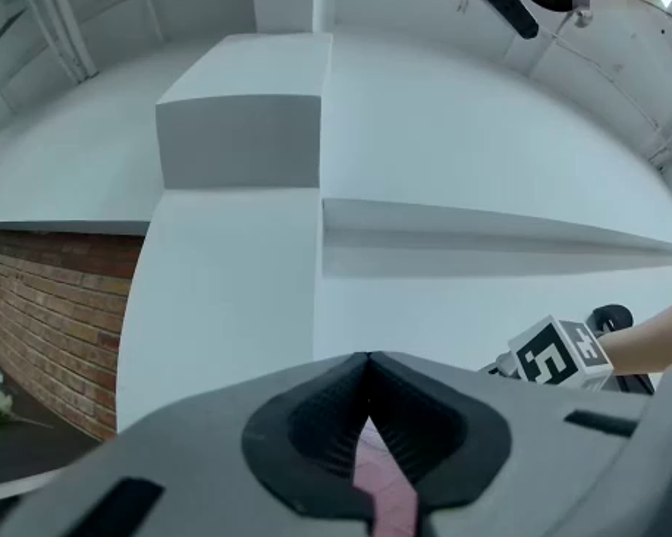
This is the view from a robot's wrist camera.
1. Let me check the distance from point (x=376, y=269) to point (x=272, y=307).
1: 34cm
2: 69cm
1
2. Give the 3D distance separating point (x=505, y=63) and point (x=232, y=320).
1: 143cm
2: 246cm
2
3. Camera-to-point (x=323, y=43) range?
1: 52cm
2: 37cm
3: 105cm
4: 74cm
1
4. When you look at this picture and think about how far things are from the camera, which would you say is nearer, point (x=402, y=101) or point (x=272, y=307)?
1: point (x=402, y=101)
2: point (x=272, y=307)
2
5. So how far away from us is point (x=363, y=279) in this picture?
1: 127cm
2: 63cm
2
6. Say the depth of point (x=505, y=63).
1: 294cm
2: 105cm
3: 176cm
2
7. Estimate how far from the lens point (x=232, y=320) is.
1: 138cm
2: 40cm
3: 91cm
4: 60cm
2
8. Quick one: depth of point (x=376, y=269)?
1: 32cm
2: 64cm
2
